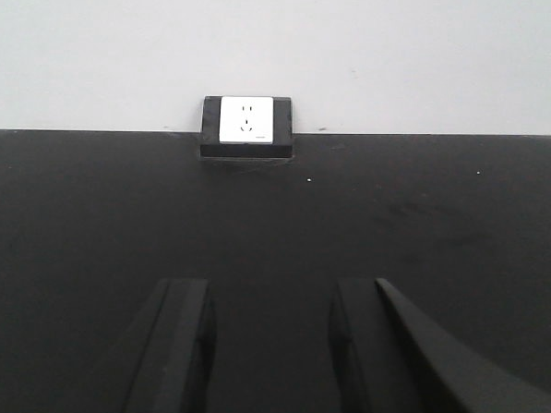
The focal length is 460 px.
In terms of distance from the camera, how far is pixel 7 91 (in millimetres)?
748

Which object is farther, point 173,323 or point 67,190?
point 67,190

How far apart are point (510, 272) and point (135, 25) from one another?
61.6 cm

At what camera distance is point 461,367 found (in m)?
0.079

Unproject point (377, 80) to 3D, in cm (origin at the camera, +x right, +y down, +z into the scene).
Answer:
(16.7, -20.5, 74.1)

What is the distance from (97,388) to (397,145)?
2.410 feet

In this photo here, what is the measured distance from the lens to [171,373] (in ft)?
0.268

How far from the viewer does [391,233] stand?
57.4cm

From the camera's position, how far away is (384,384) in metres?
0.082

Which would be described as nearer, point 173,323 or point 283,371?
point 173,323

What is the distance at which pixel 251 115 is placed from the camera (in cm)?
72.8

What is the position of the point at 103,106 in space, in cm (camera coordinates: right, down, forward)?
(-29.1, -16.9, 76.6)

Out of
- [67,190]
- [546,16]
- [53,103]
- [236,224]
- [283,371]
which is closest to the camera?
[283,371]

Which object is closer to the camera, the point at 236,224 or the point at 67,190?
the point at 236,224

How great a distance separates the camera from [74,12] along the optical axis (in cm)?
67.8

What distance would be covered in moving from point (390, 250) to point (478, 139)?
35.8 cm

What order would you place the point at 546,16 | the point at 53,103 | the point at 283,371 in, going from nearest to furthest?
the point at 283,371 < the point at 546,16 < the point at 53,103

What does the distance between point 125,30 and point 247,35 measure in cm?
18.7

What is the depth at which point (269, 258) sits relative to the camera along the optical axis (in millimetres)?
533

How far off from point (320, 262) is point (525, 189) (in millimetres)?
343

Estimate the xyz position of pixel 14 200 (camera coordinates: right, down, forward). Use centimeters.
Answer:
(-35.2, -0.9, 61.4)

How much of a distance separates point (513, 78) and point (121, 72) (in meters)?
0.633

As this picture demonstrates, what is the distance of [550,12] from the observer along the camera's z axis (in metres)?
0.680
